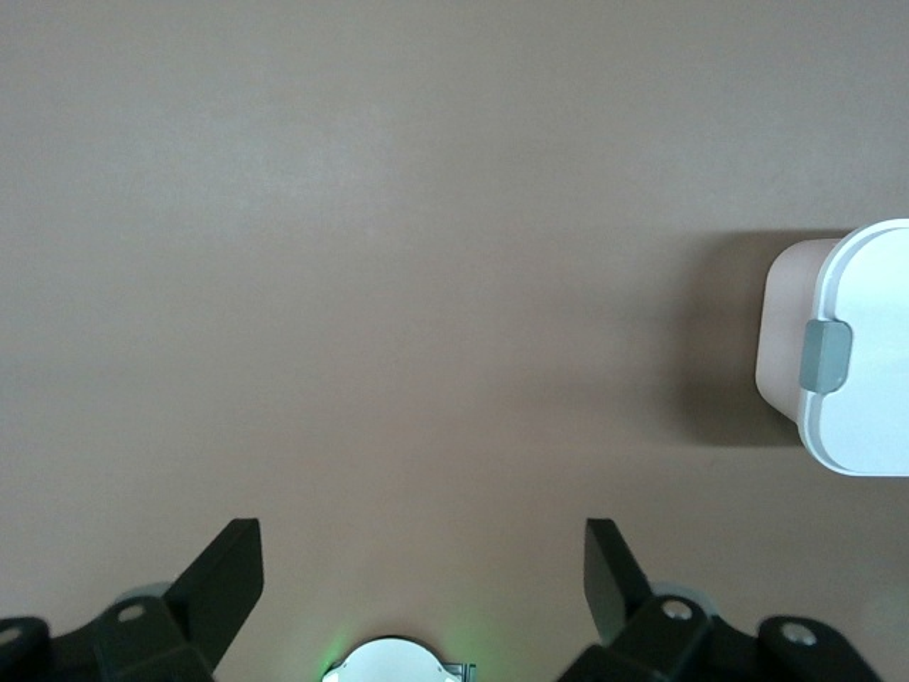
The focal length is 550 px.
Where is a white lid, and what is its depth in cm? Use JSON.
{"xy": [854, 408], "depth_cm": 49.6}
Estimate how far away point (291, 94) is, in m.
0.594
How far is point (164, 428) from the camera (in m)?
0.674
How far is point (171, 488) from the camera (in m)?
0.689
